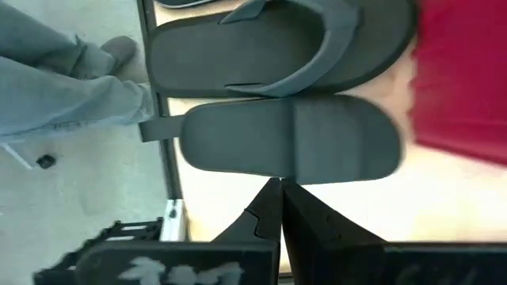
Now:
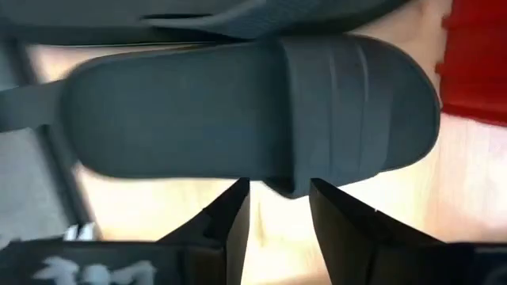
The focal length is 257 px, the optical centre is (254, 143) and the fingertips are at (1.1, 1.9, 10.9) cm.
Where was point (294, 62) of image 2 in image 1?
[299, 111]
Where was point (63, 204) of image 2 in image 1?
[167, 183]
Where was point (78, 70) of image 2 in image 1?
[191, 110]
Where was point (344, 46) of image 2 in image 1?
[331, 102]
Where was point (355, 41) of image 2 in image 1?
[337, 99]
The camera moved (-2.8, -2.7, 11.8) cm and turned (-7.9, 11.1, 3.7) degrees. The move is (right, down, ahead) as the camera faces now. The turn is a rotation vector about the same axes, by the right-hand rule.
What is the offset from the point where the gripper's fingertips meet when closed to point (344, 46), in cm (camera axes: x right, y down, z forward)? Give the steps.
In image 1: (331, 102)
Lens distortion: small
With the camera's turn undone = (331, 102) rotated by (7.9, -11.1, -3.7) degrees = (277, 63)
Disparity in x = 277 - 344 = -67 px
Pixels from centre = 277 - 254 = 23 px
Depth = (focal length * move right - pixels from centre * move ahead) / disparity = (257 * (-2.8) - 23 * 11.8) / (-67) = (-719.6 - 271.4) / (-67) = -991 / (-67) = 14.8 cm
Right of the camera = (x - centre x) * depth / focal length = (344 - 254) * 14.8 / 257 = 5.2 cm
Down from the camera = (y - centre y) * depth / focal length = (46 - 143) * 14.8 / 257 = -5.6 cm
From the fingertips = (right, down, depth) - fingertips = (5.2, -5.6, 14.8) - (1.1, 1.9, 10.9) = (4.1, -7.5, 3.9) cm
Between the fingers? no
